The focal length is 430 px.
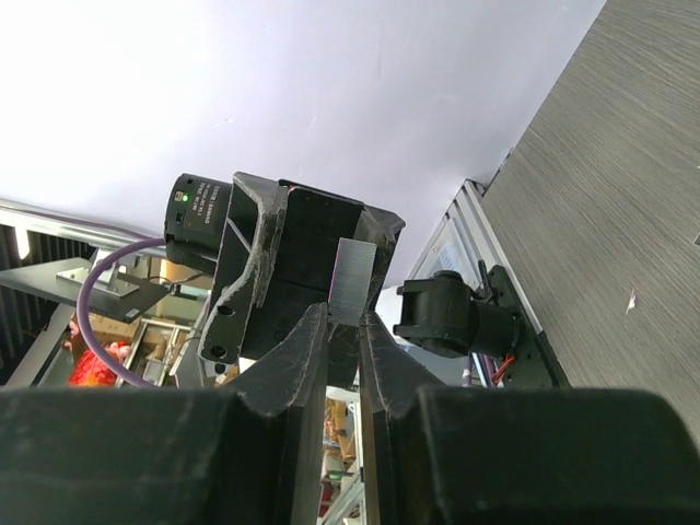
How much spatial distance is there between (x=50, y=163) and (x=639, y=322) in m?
0.842

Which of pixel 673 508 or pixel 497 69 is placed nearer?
pixel 673 508

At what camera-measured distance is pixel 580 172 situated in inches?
19.03

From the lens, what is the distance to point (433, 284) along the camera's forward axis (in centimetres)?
47.4

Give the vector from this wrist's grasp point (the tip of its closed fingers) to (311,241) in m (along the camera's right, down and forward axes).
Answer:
(-0.018, -0.029, 0.076)

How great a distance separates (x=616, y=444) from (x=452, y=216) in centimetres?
75.0

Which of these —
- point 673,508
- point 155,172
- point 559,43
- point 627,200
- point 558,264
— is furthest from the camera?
point 155,172

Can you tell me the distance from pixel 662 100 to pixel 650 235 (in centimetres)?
13.4

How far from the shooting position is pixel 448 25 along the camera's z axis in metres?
0.582

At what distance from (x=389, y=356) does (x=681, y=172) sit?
39.9 cm

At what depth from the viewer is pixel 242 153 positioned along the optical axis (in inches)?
27.48

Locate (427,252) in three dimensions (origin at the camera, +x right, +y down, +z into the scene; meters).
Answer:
(0.146, -0.019, 0.829)

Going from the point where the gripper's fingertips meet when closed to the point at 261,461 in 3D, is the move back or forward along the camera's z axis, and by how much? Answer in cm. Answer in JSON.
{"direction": "back", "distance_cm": 9.8}

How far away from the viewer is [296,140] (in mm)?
688

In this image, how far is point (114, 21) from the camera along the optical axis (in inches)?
22.22

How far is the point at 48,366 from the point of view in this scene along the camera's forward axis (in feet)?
13.124

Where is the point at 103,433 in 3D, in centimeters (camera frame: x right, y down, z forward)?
(-1.8, 1.3, 3.2)

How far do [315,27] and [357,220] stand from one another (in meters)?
0.464

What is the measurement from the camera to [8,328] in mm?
3686

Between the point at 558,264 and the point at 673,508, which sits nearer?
the point at 673,508

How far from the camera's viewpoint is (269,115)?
657 millimetres

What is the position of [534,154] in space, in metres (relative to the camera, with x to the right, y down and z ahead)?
(0.246, -0.145, 0.574)

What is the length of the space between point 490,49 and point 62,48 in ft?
1.955

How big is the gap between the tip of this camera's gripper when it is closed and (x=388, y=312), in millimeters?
353

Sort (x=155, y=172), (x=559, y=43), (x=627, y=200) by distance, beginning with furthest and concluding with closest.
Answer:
(x=155, y=172), (x=559, y=43), (x=627, y=200)

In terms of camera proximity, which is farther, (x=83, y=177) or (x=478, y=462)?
(x=83, y=177)

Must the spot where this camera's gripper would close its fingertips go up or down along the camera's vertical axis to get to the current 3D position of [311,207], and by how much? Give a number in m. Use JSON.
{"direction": "up", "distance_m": 0.046}
